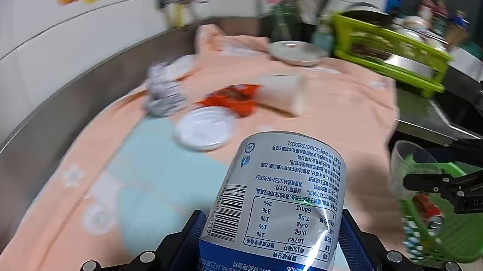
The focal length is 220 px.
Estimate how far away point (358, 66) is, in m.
0.560
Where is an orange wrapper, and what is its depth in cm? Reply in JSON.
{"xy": [234, 98], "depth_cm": 34.1}
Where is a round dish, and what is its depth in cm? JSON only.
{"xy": [296, 52], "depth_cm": 64.7}
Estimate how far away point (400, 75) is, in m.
0.548
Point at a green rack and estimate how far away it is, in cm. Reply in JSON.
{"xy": [386, 52], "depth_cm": 51.8}
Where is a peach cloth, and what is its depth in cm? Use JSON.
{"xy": [340, 105], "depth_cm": 43.4}
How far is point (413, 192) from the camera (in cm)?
18.9
